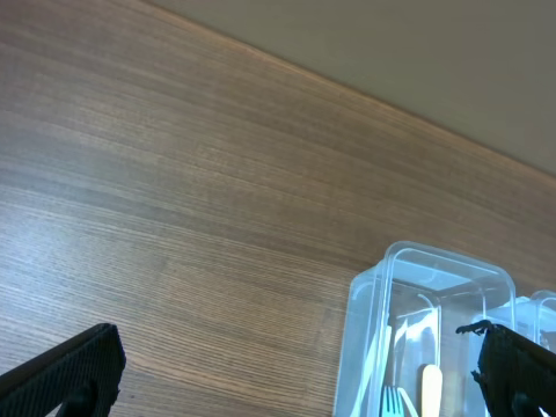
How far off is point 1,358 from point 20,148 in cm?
18.6

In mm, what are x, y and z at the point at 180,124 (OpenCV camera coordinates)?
(-105, -91, 414)

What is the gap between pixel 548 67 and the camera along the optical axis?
381 millimetres

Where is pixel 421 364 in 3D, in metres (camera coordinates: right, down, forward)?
(0.150, 0.164, 0.384)

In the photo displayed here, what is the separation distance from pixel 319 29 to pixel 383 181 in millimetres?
191

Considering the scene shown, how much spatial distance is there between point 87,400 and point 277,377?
0.29 metres

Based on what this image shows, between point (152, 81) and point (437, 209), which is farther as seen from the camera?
point (437, 209)

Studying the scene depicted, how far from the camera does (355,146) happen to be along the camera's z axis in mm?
457

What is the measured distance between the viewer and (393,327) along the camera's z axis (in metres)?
0.39

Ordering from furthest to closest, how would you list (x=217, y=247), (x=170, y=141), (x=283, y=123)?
(x=283, y=123), (x=170, y=141), (x=217, y=247)

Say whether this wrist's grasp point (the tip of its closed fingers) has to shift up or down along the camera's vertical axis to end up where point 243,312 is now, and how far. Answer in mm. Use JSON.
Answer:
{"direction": "down", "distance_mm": 65}

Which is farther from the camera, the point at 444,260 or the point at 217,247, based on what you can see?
the point at 217,247

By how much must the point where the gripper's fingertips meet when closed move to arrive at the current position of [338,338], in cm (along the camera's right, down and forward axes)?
(5.6, 9.7, 28.0)

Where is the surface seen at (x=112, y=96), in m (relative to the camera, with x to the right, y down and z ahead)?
(-0.173, -0.118, 0.407)

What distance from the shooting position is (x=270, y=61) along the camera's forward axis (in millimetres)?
471

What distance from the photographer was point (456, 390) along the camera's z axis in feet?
1.25

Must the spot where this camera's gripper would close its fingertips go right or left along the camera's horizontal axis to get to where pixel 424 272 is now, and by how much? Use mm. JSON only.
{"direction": "right", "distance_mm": 141}

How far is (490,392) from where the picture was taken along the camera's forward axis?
87mm

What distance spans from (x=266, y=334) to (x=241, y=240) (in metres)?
0.10

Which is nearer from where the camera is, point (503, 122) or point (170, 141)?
point (170, 141)

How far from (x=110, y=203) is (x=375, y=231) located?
0.917 feet

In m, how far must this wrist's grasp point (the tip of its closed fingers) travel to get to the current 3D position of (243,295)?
0.28

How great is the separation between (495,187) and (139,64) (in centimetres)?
47.0

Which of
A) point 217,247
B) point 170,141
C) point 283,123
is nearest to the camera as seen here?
point 217,247

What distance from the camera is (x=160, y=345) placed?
33.8 cm

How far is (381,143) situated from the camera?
1.537 ft

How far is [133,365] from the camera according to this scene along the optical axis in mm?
329
